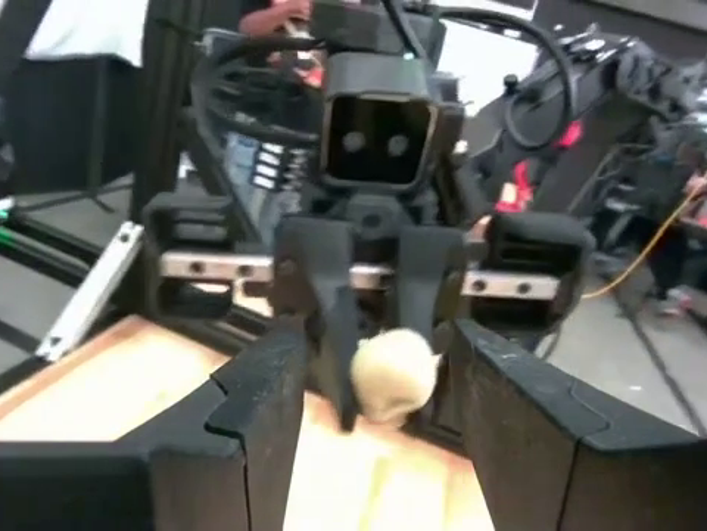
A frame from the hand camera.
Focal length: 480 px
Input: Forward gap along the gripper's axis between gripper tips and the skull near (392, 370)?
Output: 0.5 in
